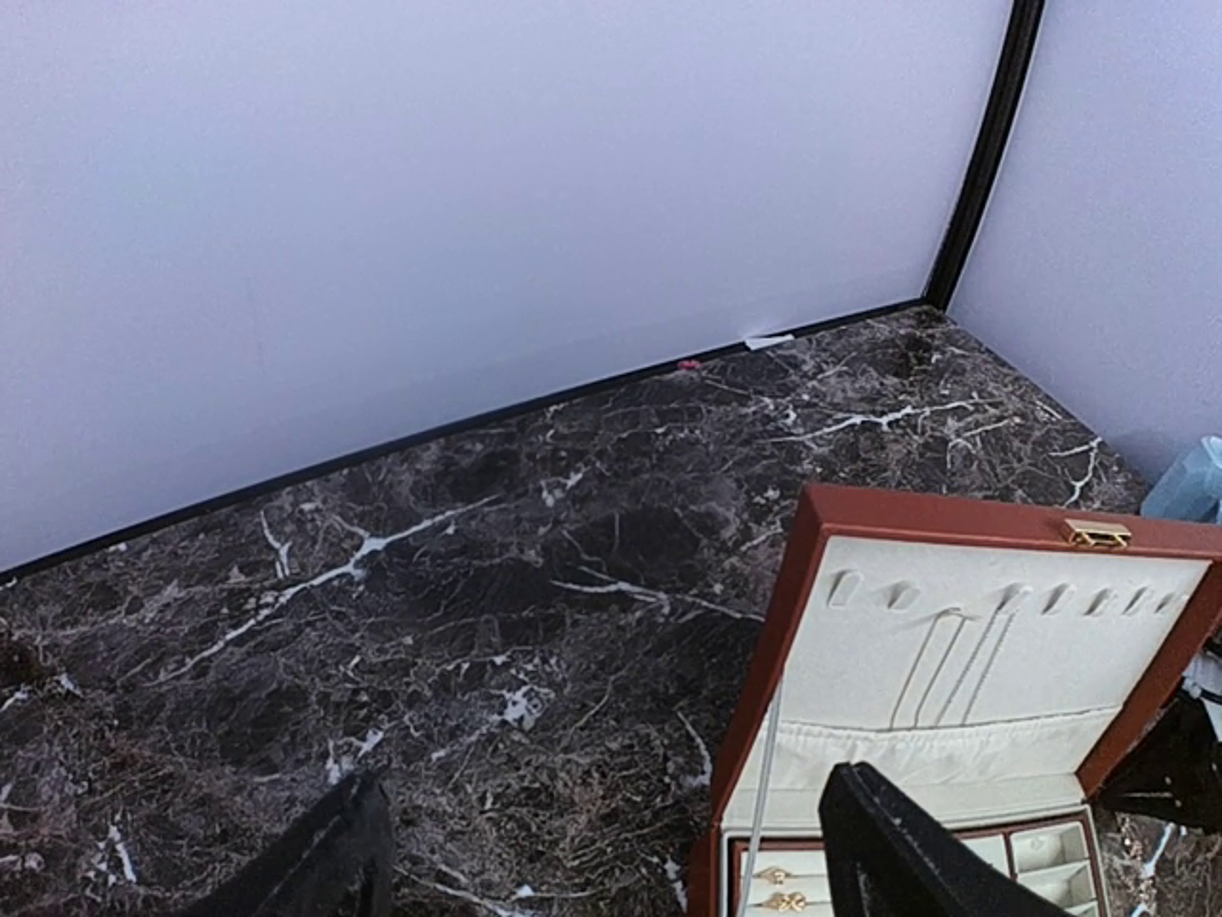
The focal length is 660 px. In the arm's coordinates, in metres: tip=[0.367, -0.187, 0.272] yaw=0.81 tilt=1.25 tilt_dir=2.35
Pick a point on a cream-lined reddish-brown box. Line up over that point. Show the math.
Cream-lined reddish-brown box: at (986, 650)
Spot straight below the gripper: below the image
Offset right in the image ≈ 0.172 m
Offset up in the image ≈ 0.089 m
Image right, in the arm's axes = (cos(yaw), sin(yaw)) = (cos(0.81), sin(0.81)) = (0.689, 0.724)
Image up, in the arm's axes = (-sin(yaw), cos(yaw)) = (-0.724, 0.689)
Move = offset right × image right + offset up × image up = 0.172 × (0.689, 0.724) + 0.089 × (-0.724, 0.689) = (0.054, 0.186) m
Target = tip + move = (0.367, -0.187) + (0.054, 0.186) = (0.421, -0.001) m
Length of the move = √(0.054² + 0.186²) = 0.194 m
Lined up before moving (within 0.02 m)? 0.194 ≥ 0.02, so no
